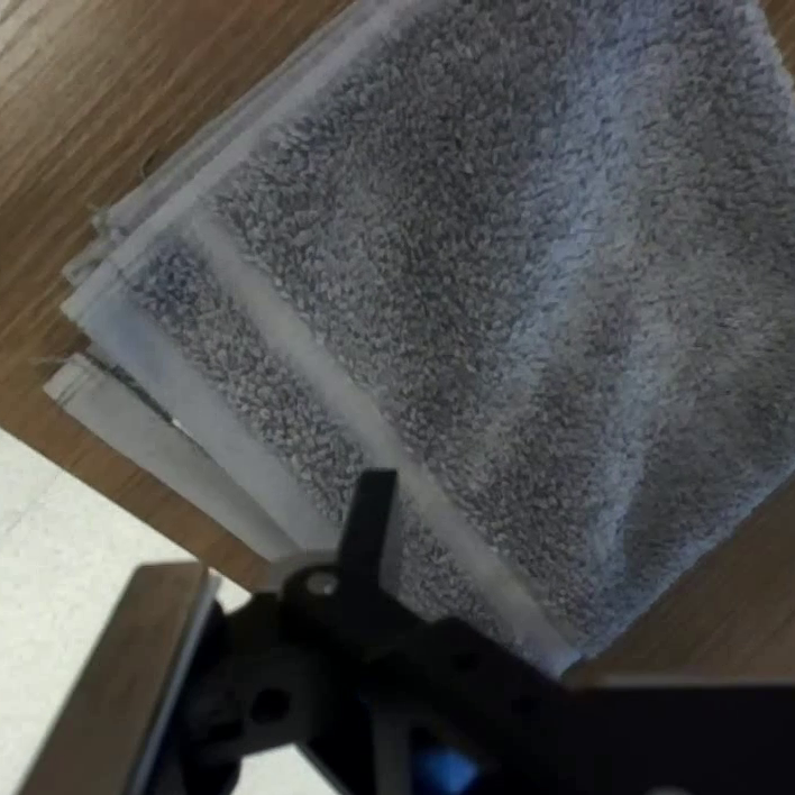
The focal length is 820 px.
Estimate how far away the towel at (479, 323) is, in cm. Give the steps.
Actual size ≈ 16.3 cm
Edge pixels: (264, 507), (782, 65)
Apparent size = √((782 − 264)² + (507 − 65)²) = 681 px
Depth = focal length × actual size / apparent size = 820 × 16.3 / 681 = 19.6 cm
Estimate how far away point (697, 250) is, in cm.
20.7
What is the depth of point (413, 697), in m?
0.09
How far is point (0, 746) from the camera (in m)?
1.03
